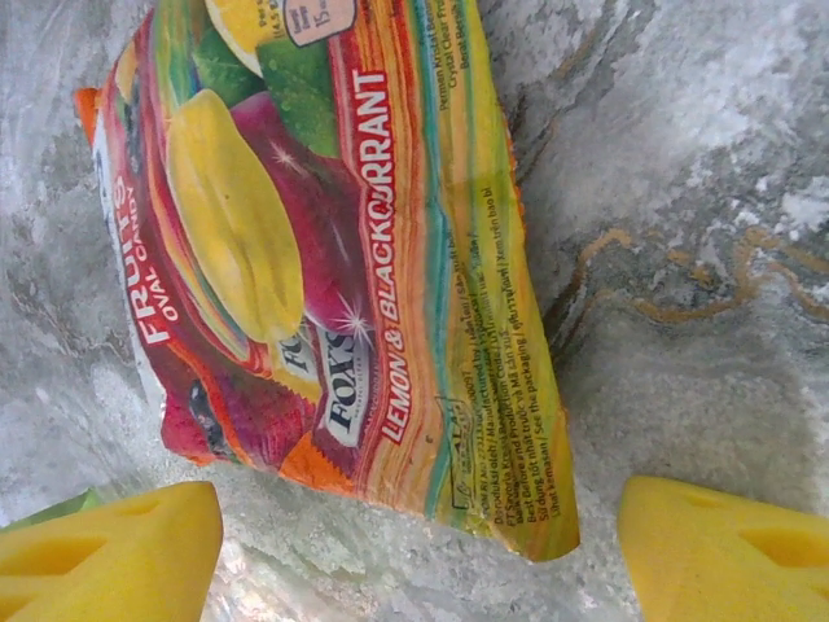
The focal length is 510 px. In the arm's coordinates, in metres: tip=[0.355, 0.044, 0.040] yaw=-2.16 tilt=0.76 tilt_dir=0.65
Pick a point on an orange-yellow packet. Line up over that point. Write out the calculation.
Orange-yellow packet: pixel (338, 259)
Spot straight below the gripper: (429, 498)
Error right in the picture ~ -0.018 m
Error up in the picture ~ 0.045 m
Picture right, in the arm's axes = (cos(yaw), sin(yaw)) = (cos(-2.16), sin(-2.16)) = (-0.556, -0.831)
Picture up, in the arm's axes = (-sin(yaw), cos(yaw)) = (0.831, -0.556)
Move = error right * picture right + error up * picture up = -0.018 * (-0.556, -0.831) + 0.045 * (0.831, -0.556) = (0.047, -0.010) m
New position = tip + move = (0.355, 0.044) + (0.047, -0.010) = (0.402, 0.034) m
Length of the move = sqrt(0.047**2 + (-0.010)**2) = 0.048 m
Lined up to begin with (within 0.02 m)? 0.048 >= 0.02, so no
